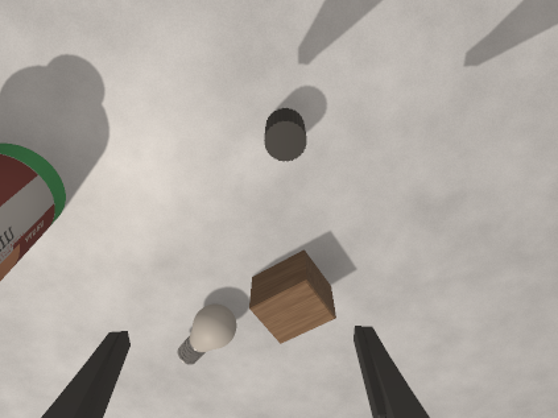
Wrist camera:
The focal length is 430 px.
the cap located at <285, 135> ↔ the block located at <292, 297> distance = 10.1 cm
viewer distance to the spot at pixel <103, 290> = 30.6 cm
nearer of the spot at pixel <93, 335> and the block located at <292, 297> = the block located at <292, 297>
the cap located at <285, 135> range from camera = 22.4 cm
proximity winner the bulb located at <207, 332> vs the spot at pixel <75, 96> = the spot at pixel <75, 96>
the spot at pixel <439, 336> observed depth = 32.6 cm
